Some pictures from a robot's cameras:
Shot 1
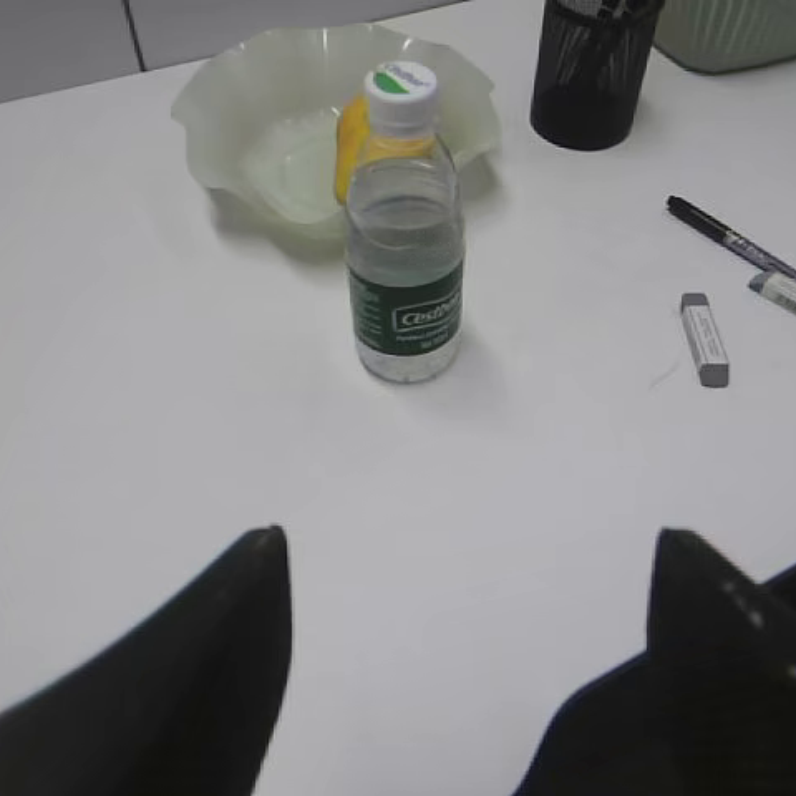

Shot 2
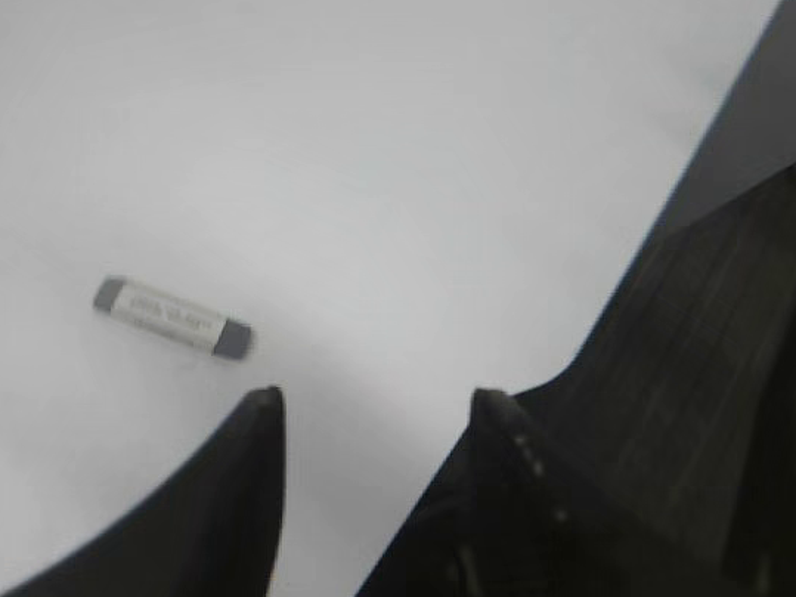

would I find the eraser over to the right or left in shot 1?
Right.
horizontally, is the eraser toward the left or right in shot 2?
Left.
